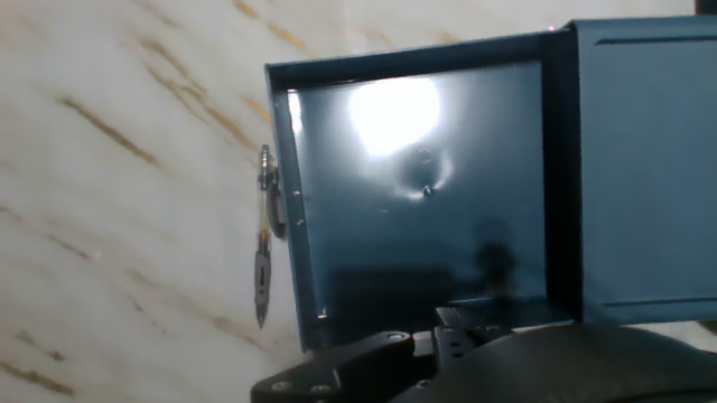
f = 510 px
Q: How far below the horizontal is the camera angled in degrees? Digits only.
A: 86
